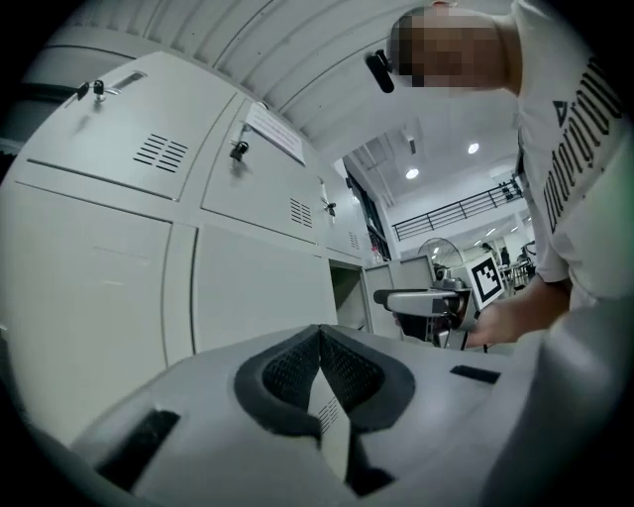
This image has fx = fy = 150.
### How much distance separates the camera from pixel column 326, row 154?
139.0 centimetres.

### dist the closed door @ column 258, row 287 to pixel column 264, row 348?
14.5 centimetres.

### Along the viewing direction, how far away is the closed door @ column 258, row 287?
20.2 centimetres.

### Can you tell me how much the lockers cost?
I can't tell what the lockers cost just from looking at them.

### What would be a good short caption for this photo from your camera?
Gripper view beside a row of lockers

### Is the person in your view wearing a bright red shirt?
No, it looks white.

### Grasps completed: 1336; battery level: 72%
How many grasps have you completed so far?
1336 grasps

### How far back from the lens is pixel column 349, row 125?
116.4 centimetres.

